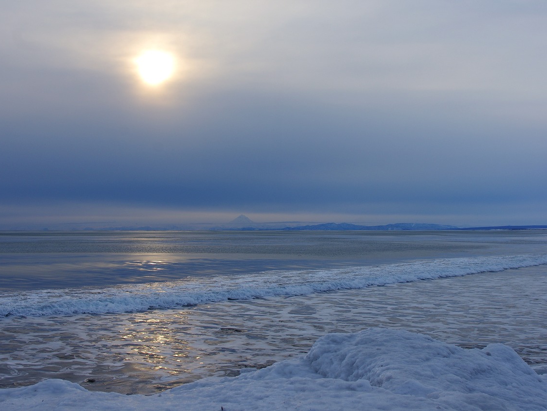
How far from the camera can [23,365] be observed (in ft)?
33.6

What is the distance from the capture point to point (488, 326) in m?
14.9

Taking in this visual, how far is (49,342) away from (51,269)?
2478 cm

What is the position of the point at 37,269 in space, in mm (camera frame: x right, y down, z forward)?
(-18544, 4993, 34918)

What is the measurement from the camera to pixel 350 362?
9.20 meters

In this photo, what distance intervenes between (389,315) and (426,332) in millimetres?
3111

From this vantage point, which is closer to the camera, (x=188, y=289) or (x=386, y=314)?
(x=386, y=314)

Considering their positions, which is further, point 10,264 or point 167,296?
point 10,264

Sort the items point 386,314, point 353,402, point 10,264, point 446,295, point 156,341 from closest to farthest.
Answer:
point 353,402
point 156,341
point 386,314
point 446,295
point 10,264

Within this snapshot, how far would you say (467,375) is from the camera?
833cm

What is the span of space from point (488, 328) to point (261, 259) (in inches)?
1309

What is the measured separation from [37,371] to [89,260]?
125 feet

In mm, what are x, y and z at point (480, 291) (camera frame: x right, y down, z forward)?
(10659, 4448, 23563)

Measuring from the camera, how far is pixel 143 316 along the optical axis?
16.6 m

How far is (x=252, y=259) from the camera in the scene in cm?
4674

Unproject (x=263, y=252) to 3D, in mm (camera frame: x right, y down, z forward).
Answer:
(-1378, 6316, 60451)

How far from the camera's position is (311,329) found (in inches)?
570

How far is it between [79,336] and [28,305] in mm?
5676

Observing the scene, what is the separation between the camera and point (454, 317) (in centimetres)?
1660

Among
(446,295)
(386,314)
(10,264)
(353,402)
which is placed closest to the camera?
(353,402)

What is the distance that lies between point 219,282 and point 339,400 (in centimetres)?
1913

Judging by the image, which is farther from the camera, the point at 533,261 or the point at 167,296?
the point at 533,261

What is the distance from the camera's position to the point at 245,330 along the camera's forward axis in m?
14.2
